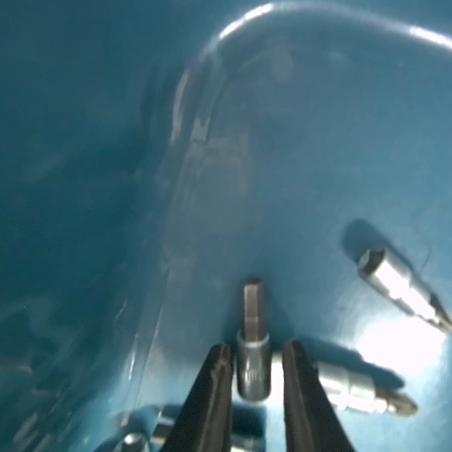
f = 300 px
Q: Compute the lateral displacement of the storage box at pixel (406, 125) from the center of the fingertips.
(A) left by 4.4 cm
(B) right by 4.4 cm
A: B
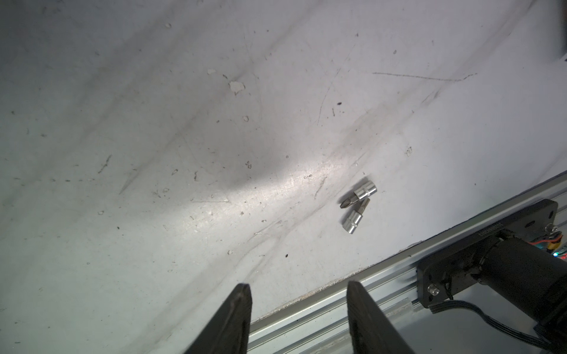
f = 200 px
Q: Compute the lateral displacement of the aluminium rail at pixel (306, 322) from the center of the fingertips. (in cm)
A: Right by 1.8 cm.
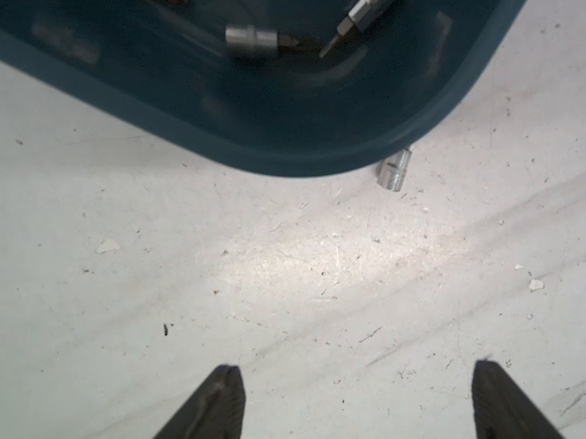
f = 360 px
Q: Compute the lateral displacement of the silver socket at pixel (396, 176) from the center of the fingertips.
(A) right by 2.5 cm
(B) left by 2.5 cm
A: A
